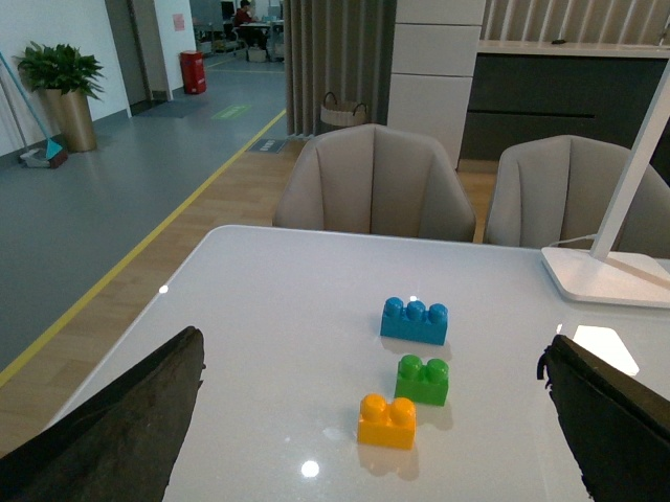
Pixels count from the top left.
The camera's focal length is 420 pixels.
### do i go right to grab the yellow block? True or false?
true

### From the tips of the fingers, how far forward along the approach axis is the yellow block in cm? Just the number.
22.4

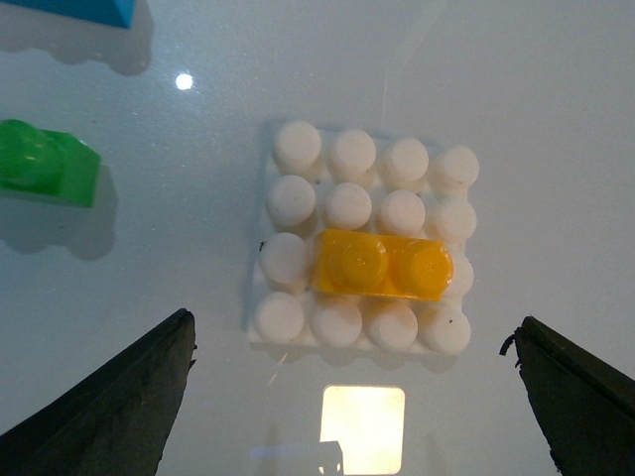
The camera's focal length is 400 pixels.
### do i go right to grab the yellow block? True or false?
true

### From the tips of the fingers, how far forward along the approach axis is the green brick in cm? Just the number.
9.2

